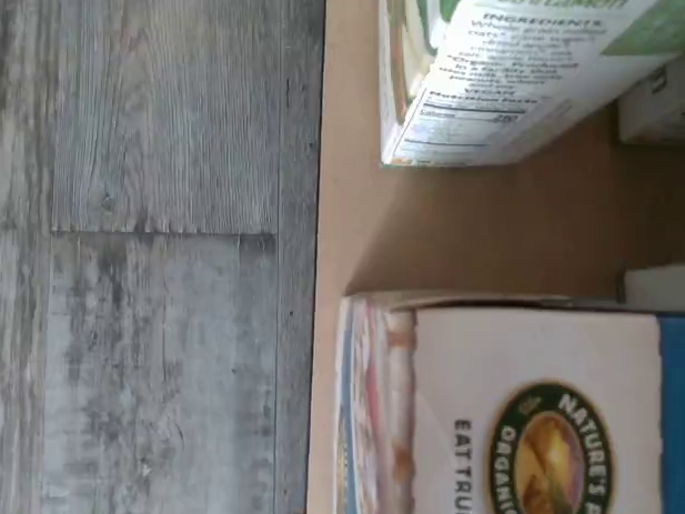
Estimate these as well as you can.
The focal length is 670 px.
### Quick one: depth of point [459, 420]? A rough figure will do. Write numbers in words.
eleven centimetres

### how far away is point [430, 144] from the camera in this shot
A rough figure will do. Write numbers in words.
twenty-seven centimetres

### Determine whether point [388, 242] is positioned at a distance of less than 70 centimetres from the camera.
yep

### Please report the distance between the lens and point [0, 245]. A rough figure will do. Write numbers in words.
forty centimetres

### How far away does point [364, 382] sit from the point where this was shot? A rough figure will do. Write numbers in words.
eighteen centimetres

